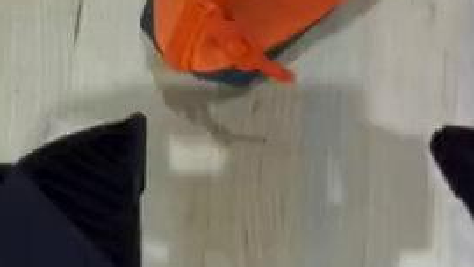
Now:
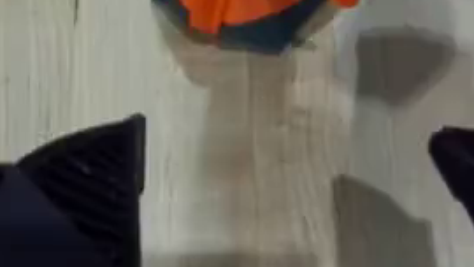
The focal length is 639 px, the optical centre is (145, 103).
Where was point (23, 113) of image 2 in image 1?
[28, 120]
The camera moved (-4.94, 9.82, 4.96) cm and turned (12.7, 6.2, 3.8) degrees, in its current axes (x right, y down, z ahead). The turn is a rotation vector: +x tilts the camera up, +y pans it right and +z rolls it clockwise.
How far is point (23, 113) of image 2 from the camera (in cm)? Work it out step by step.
In image 1: (28, 120)
Lens distortion: small
With the camera's turn undone = (28, 120) rotated by (-12.7, -6.2, -3.8) degrees = (-44, 278)
Parallax in y = 278 - 113 = 165 px
Pixels from centre = 278 - 103 = 175 px
Depth = (focal length * move down - pixels from centre * move ahead) / parallax = (639 * 9.82 - 175 * 4.96) / 165 = (6274.98 - 868) / 165 = 5406.98 / 165 = 32.8 cm
